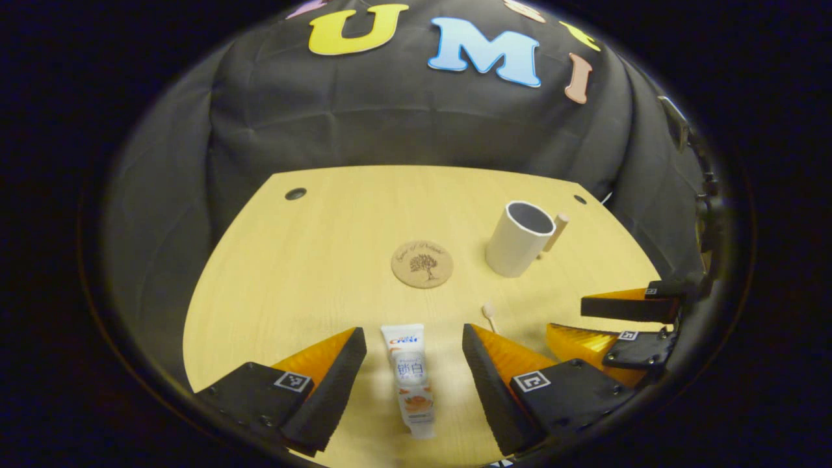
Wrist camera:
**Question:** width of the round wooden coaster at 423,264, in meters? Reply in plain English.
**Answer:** The real-world width of the round wooden coaster at 423,264 is close to 0.099 meters.

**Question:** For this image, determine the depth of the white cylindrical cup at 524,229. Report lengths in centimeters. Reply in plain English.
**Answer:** The white cylindrical cup at 524,229 appears at a camera distance of 24.8 centimeters.

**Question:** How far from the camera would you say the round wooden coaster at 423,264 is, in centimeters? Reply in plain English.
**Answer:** Along the camera's viewing axis, the round wooden coaster at 423,264 is 33.0 centimeters out.

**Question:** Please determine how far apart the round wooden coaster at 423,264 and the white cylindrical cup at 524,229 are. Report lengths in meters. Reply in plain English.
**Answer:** As the crow flies, the round wooden coaster at 423,264 to the white cylindrical cup at 524,229 is 0.167 meters.

